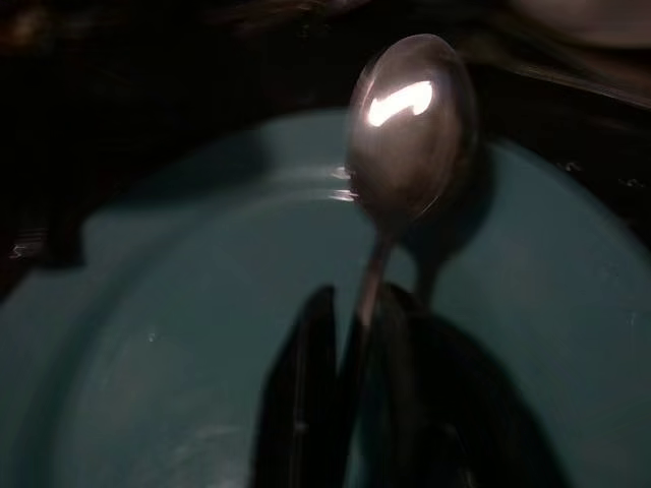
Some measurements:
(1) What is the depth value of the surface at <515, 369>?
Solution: 4.2 in
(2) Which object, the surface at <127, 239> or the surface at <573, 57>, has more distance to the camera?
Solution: the surface at <573, 57>
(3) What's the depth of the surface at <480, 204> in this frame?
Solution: 5.6 in
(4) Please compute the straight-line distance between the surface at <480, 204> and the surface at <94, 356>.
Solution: 5.4 in
